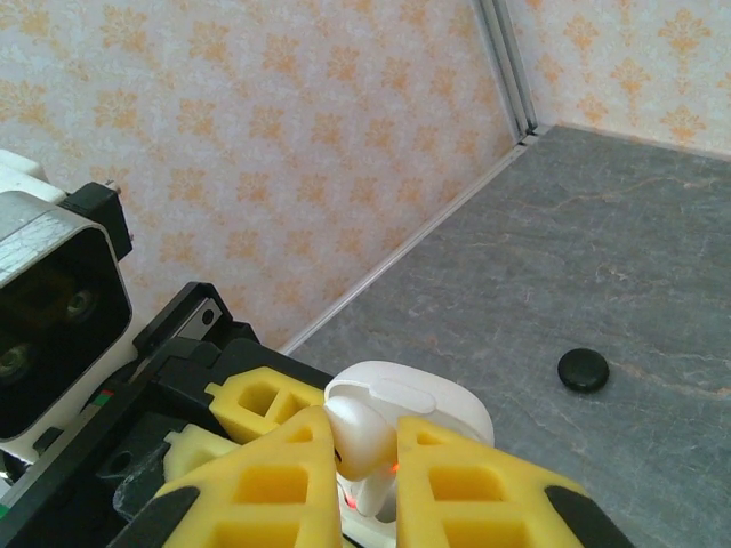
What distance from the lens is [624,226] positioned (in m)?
0.576

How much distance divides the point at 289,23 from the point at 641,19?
1.471ft

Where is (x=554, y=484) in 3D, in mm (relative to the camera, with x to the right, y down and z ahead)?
(27, 31, 64)

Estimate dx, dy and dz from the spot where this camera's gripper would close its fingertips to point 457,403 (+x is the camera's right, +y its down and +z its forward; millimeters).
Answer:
(20, -3, 13)

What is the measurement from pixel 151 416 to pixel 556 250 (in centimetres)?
57.3

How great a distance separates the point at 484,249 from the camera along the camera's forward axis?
26.27 inches

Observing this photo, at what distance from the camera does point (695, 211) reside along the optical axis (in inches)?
21.33

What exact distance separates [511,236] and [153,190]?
510 millimetres

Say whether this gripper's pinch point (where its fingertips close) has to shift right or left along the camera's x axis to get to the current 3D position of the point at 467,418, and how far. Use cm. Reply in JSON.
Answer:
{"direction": "right", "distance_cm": 2.3}

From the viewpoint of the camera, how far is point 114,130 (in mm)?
554

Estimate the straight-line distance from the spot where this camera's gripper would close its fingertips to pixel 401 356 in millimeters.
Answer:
526

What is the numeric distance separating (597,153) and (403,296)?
37.4 cm

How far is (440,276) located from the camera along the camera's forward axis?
0.676 m

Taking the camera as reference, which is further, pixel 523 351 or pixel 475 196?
pixel 475 196

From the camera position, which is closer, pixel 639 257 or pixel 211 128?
pixel 639 257

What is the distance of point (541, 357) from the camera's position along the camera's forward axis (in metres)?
0.513

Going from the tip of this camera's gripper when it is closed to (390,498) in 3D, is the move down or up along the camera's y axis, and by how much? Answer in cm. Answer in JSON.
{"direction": "down", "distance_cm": 1.9}

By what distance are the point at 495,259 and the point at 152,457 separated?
581 millimetres

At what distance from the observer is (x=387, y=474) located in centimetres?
9.6

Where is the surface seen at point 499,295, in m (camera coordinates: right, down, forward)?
(0.174, 0.033, 0.600)

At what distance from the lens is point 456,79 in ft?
2.474

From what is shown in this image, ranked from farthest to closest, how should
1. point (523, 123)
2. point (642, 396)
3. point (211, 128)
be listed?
point (523, 123)
point (211, 128)
point (642, 396)

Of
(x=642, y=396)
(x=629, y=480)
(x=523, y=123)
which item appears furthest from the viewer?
(x=523, y=123)

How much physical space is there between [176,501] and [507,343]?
0.528 meters

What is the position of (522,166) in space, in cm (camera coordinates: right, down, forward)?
(25.8, -17.6, 75.4)

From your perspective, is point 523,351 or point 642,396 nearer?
point 642,396

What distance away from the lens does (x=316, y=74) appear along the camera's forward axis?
2.108 ft
